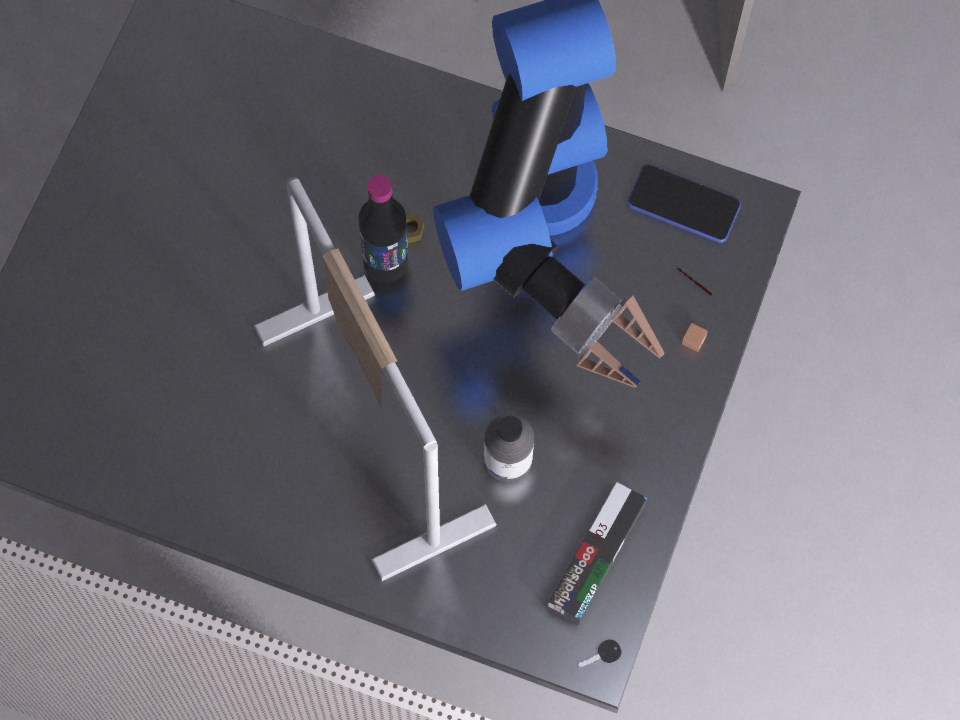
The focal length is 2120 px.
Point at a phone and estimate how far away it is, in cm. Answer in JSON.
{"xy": [684, 203], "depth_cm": 283.3}
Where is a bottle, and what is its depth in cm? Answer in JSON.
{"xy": [508, 448], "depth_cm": 260.7}
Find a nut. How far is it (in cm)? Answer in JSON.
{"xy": [418, 224], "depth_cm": 280.8}
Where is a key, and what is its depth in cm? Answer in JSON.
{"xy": [605, 653], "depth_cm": 261.7}
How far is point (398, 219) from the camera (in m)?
2.658
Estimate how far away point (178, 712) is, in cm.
264.6
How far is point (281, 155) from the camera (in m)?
2.862
